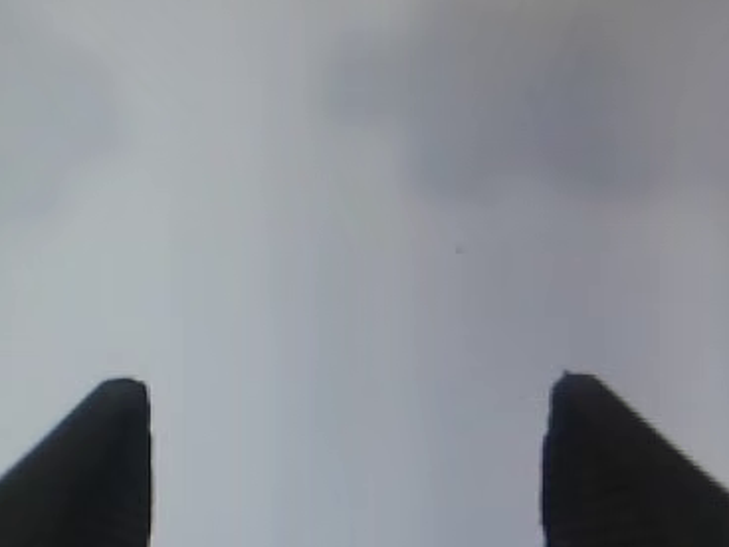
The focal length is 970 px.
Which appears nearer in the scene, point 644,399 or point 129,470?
point 129,470

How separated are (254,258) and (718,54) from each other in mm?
145

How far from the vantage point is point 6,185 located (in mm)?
262

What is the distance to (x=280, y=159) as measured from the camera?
0.269 meters

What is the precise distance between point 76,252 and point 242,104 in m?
0.061

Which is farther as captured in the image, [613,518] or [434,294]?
[434,294]

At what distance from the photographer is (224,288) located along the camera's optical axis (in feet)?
0.886

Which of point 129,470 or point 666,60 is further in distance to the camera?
point 666,60

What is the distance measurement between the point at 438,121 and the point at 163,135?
7.7cm

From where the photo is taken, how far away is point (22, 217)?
263mm

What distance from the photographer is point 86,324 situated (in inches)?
10.49

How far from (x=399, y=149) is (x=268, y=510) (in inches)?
4.18

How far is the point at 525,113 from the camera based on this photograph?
27.6 centimetres

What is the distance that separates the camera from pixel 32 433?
0.267m

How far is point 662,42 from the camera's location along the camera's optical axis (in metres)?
0.279

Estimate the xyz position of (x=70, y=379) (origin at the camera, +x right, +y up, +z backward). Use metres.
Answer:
(-0.080, -0.029, -0.267)

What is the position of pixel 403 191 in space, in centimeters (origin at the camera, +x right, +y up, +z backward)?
(1.1, 2.3, -27.4)

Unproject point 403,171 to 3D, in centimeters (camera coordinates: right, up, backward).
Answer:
(1.1, 2.9, -27.3)

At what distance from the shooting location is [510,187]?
0.277 m

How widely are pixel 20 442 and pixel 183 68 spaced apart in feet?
0.364

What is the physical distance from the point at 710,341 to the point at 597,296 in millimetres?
35
